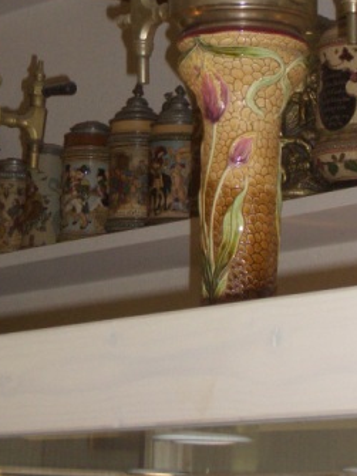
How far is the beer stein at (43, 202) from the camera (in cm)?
390.7
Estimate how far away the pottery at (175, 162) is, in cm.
358.6
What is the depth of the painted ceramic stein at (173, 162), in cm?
358.6
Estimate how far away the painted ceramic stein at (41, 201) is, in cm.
390.7
